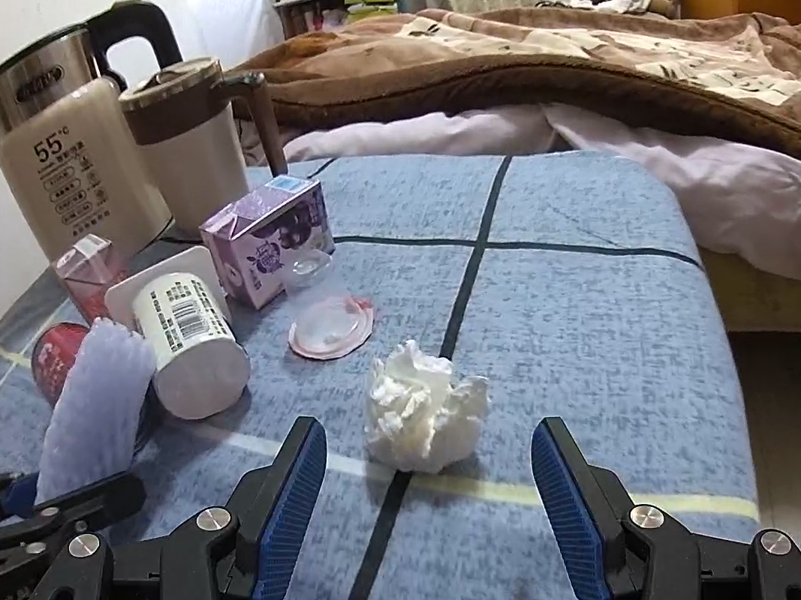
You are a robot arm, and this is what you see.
Prompt: Would a 2 cm gap between the fingers be too small for the crumpled tissue?
1) No
2) Yes
Response: 2

Prompt: Which is true of the purple carton at (271, 244) compared with the crumpled tissue: it is farther from the camera, or it is closer to the camera?
1) farther
2) closer
Response: 1

Prompt: If the purple carton at (271, 244) marks the destination, how far should the white yogurt cup at (191, 339) travel left/right, up/down and forward/back as the camera sees it?
1) right 1.2 cm; up 5.0 cm; forward 7.1 cm
2) right 1.2 cm; down 5.0 cm; forward 7.1 cm
Response: 1

Prompt: Find the purple carton at (271, 244) in the image. Is the crumpled tissue to the right or left of it?
1) left
2) right
Response: 2

Prompt: Considering only the image's vertical axis, to reach the crumpled tissue, which way does the purple carton at (271, 244) need to move?
1) up
2) down
Response: 2

